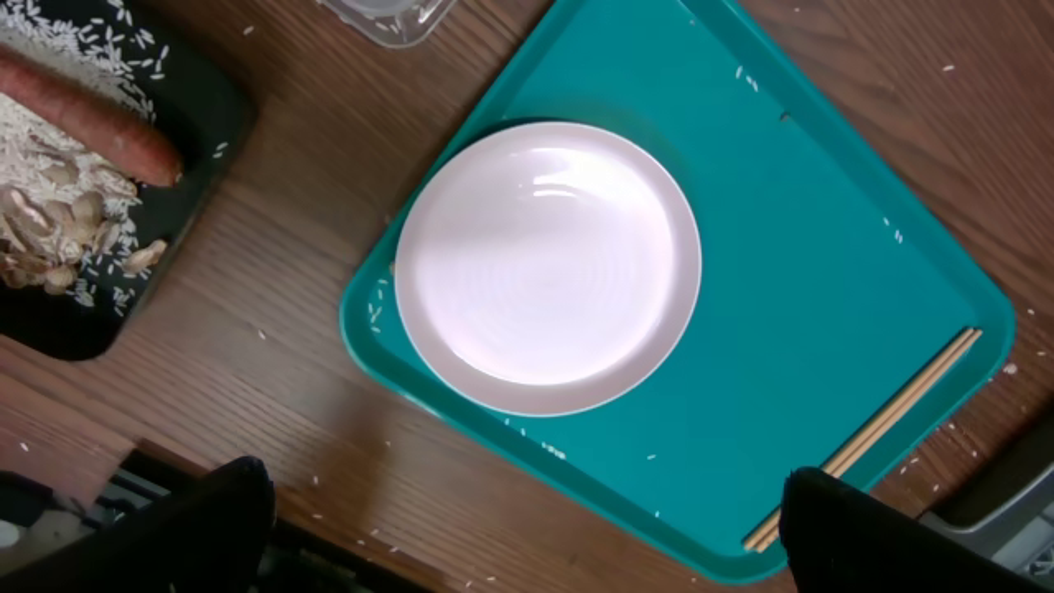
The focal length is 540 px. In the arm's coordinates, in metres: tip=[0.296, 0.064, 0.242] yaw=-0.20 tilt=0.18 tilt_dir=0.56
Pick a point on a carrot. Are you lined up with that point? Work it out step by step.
Carrot: pixel (101, 124)
Spot straight below the gripper: (477, 222)
Gap right in the picture ≈ -0.183 m
Gap up in the picture ≈ 0.057 m
Picture right, in the arm's axes = (cos(yaw), sin(yaw)) = (cos(-0.20), sin(-0.20)) = (0.980, -0.199)
Picture up, in the arm's axes = (-sin(yaw), cos(yaw)) = (0.199, 0.980)
Move = gap right · picture right + gap up · picture up = -0.183 · (0.980, -0.199) + 0.057 · (0.199, 0.980) = (-0.168, 0.092) m
New position = tip + move = (0.296, 0.064) + (-0.168, 0.092) = (0.128, 0.156) m
Distance to move = √((-0.168)² + 0.092²) = 0.192 m
Lined up (within 0.02 m)? 0.192 ≥ 0.02, so no
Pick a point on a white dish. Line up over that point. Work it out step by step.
White dish: pixel (550, 254)
Spot straight below the gripper: (477, 222)
Gap right in the picture ≈ 0.045 m
Gap up in the picture ≈ -0.021 m
Picture right, in the arm's axes = (cos(yaw), sin(yaw)) = (cos(-0.20), sin(-0.20)) = (0.980, -0.199)
Picture up, in the arm's axes = (-sin(yaw), cos(yaw)) = (0.199, 0.980)
Move = gap right · picture right + gap up · picture up = 0.045 · (0.980, -0.199) + (-0.021) · (0.199, 0.980) = (0.040, -0.030) m
New position = tip + move = (0.296, 0.064) + (0.040, -0.030) = (0.336, 0.034) m
Distance to move = √(0.040² + (-0.030)²) = 0.050 m
Already lined up (within 0.02 m)? 0.050 ≥ 0.02, so no
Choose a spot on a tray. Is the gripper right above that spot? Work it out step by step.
Tray: pixel (847, 287)
Spot straight below the gripper: (477, 222)
Gap right in the picture ≈ 0.257 m
Gap up in the picture ≈ -0.050 m
Picture right, in the arm's axes = (cos(yaw), sin(yaw)) = (cos(-0.20), sin(-0.20)) = (0.980, -0.199)
Picture up, in the arm's axes = (-sin(yaw), cos(yaw)) = (0.199, 0.980)
Move = gap right · picture right + gap up · picture up = 0.257 · (0.980, -0.199) + (-0.050) · (0.199, 0.980) = (0.242, -0.100) m
New position = tip + move = (0.296, 0.064) + (0.242, -0.100) = (0.538, -0.036) m
Distance to move = √(0.242² + (-0.100)²) = 0.262 m
Lined up (within 0.02 m)? 0.262 ≥ 0.02, so no
